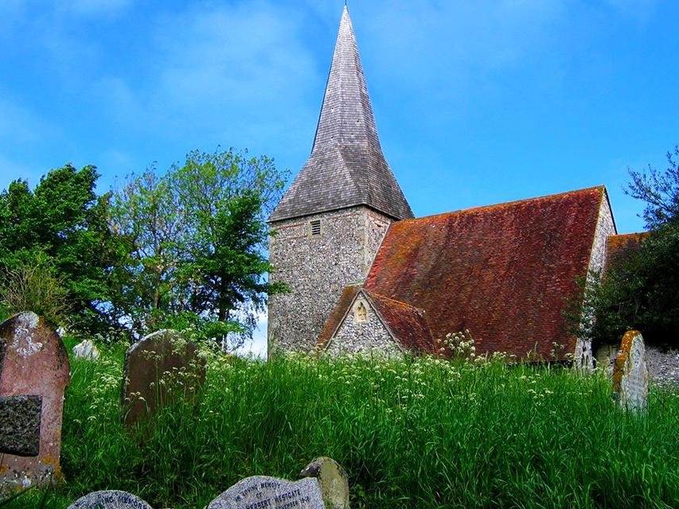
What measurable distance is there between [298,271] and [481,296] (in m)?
7.32

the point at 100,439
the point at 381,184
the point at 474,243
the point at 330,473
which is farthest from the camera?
the point at 381,184

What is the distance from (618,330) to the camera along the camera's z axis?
590 inches

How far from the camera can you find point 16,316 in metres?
5.96

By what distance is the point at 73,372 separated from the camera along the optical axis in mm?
8158

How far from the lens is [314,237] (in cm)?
2333

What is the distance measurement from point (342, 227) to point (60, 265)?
33.3 feet

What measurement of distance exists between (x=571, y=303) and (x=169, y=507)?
12582 mm

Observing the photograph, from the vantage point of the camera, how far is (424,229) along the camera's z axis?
22257 mm

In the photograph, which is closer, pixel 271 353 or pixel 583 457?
pixel 583 457

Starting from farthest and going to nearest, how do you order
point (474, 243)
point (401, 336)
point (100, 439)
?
point (474, 243) → point (401, 336) → point (100, 439)

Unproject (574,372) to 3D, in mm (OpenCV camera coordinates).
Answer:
(3326, 1674, 9491)

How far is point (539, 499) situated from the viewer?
4.84m

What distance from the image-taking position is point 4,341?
2.54 m

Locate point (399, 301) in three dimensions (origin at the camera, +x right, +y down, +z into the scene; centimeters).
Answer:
(159, 126, 1790)

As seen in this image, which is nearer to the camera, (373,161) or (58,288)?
(58,288)

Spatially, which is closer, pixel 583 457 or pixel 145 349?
pixel 583 457

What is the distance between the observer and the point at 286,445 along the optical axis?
577cm

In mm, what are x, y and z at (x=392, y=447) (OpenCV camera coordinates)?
(442, 1598, 5572)

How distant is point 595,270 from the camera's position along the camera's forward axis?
1806cm

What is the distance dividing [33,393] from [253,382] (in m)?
1.93

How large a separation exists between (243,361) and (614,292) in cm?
1047

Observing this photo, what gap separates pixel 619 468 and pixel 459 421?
1525mm
